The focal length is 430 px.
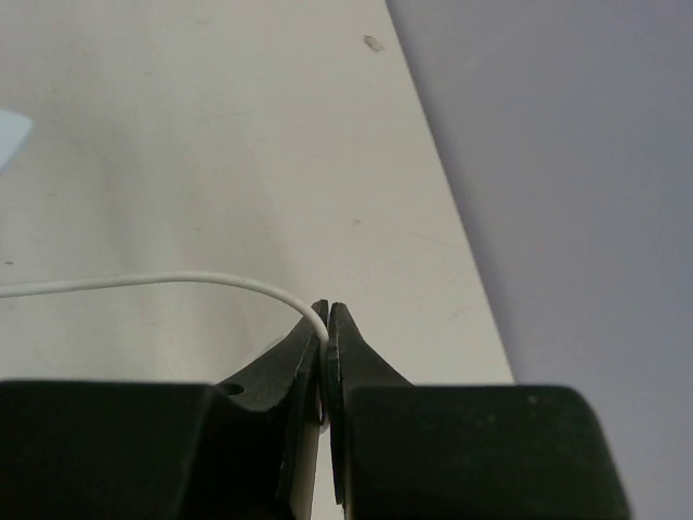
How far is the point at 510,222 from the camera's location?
1.734 ft

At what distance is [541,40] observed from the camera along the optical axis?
0.450 metres

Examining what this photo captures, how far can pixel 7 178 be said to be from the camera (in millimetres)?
329

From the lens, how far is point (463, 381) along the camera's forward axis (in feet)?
1.699

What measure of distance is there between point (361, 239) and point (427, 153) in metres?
0.177

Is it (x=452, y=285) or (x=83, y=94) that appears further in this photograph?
(x=452, y=285)

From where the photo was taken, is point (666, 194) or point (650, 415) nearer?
point (666, 194)

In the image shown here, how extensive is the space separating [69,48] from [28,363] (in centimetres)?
27.4

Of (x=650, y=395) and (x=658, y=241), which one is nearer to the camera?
(x=658, y=241)

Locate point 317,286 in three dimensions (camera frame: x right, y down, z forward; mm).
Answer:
(-31, 21, 446)

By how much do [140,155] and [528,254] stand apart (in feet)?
1.449

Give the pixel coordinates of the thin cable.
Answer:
(164,280)

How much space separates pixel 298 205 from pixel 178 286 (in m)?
0.152

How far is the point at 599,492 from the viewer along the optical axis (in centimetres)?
3.0

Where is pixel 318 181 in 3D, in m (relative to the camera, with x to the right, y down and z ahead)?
(-0.031, -0.095, 0.476)

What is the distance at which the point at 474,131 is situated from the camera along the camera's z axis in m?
0.543

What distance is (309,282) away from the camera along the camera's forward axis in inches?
17.41

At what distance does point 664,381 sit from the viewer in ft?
1.388
